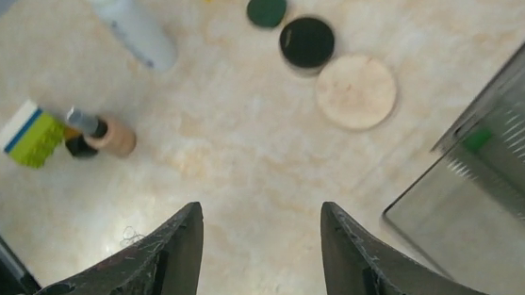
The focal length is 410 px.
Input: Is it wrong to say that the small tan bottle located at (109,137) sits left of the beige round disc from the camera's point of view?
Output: no
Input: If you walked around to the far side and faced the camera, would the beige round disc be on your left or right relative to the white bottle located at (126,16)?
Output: left
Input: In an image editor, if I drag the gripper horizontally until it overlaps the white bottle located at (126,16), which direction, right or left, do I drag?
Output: left
